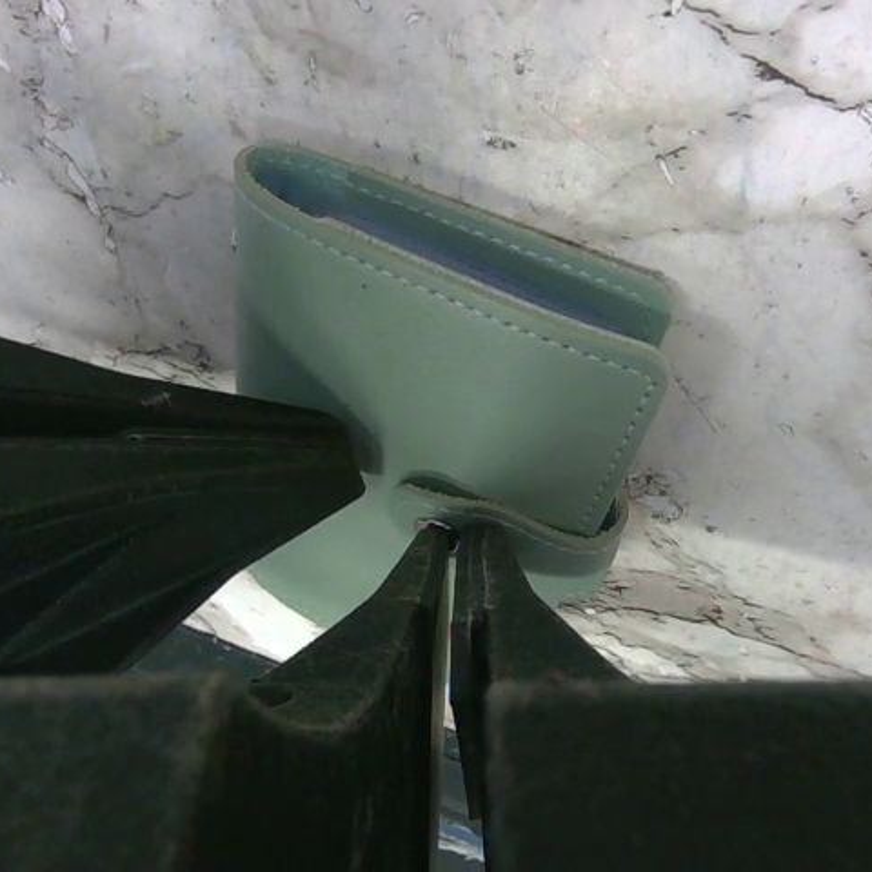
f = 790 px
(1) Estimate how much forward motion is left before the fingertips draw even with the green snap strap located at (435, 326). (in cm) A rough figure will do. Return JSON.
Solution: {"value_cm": 1}
